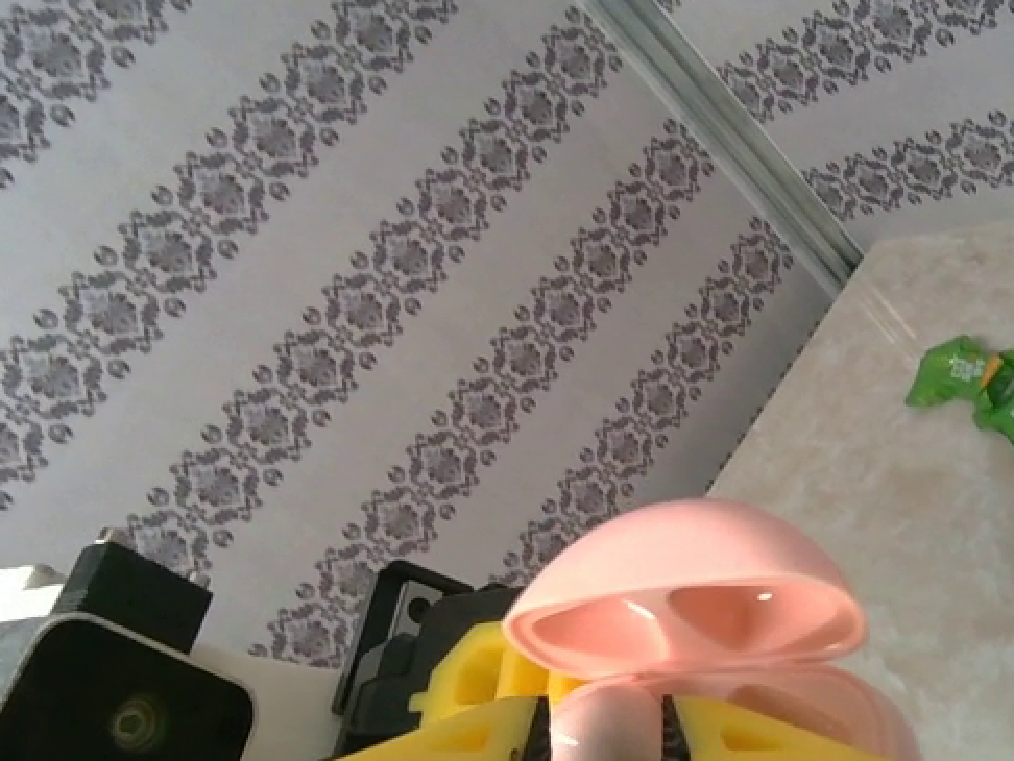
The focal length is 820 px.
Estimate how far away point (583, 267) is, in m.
0.760
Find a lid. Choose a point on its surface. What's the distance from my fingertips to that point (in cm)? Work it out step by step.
Where the fingertips would meet: pixel (608, 737), depth ≈ 9.3 cm
Lid: pixel (689, 584), depth ≈ 9.6 cm
Forward = object depth - fingertip depth = 9.6 - 9.3 = 0.3 cm
Right of the fingertips ≈ 0.9 cm
Down from the fingertips ≈ -1.7 cm
Straight-line distance = √(forward² + right² + down²) = √(0.3² + 0.9² + (-1.7)²) = 1.9 cm
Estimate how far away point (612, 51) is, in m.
0.755
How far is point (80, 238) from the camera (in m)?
0.579
